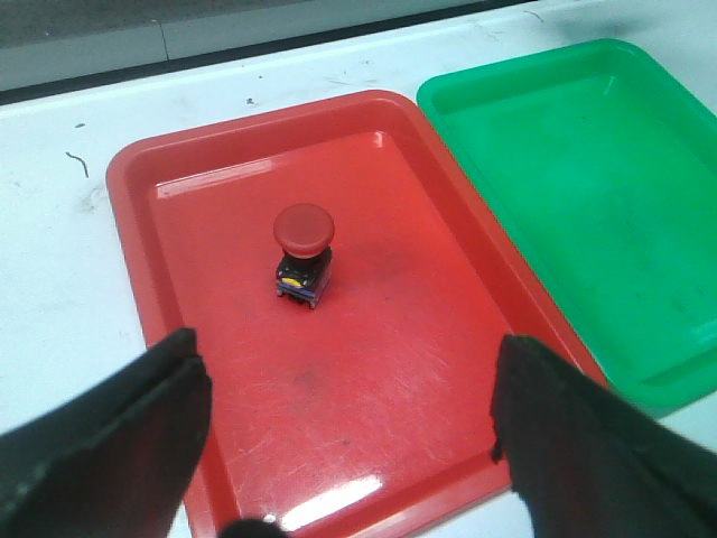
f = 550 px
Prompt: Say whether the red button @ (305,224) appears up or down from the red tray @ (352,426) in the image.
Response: up

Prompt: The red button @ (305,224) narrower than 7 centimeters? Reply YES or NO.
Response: YES

